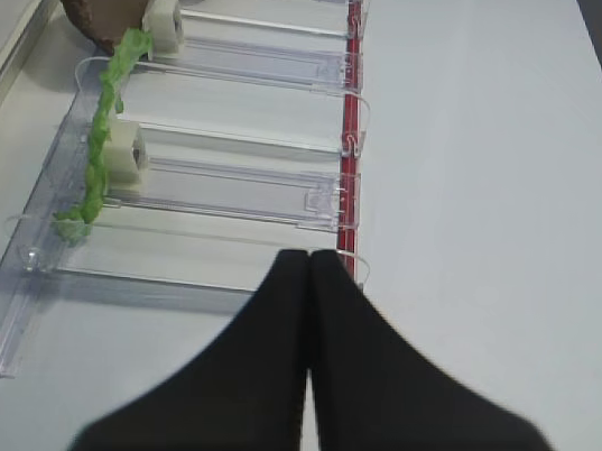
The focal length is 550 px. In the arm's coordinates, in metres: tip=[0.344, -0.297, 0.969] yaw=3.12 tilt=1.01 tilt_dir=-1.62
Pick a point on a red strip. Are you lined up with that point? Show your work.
Red strip: at (345, 137)
Spot straight below the gripper: (290, 429)
Error right in the image ≈ 0.033 m
Error up in the image ≈ 0.182 m
Image right, in the arm's axes = (cos(yaw), sin(yaw)) = (cos(3.12), sin(3.12)) = (-1.000, 0.022)
Image up, in the arm's axes = (-sin(yaw), cos(yaw)) = (-0.022, -1.000)
Move = error right × image right + error up × image up = 0.033 × (-1.000, 0.022) + 0.182 × (-0.022, -1.000) = (-0.037, -0.181) m
New position = tip + move = (0.344, -0.297) + (-0.037, -0.181) = (0.307, -0.478) m
Distance to move = √((-0.037)² + (-0.181)²) = 0.185 m
Lined up (within 0.02 m)? 0.185 ≥ 0.02, so no
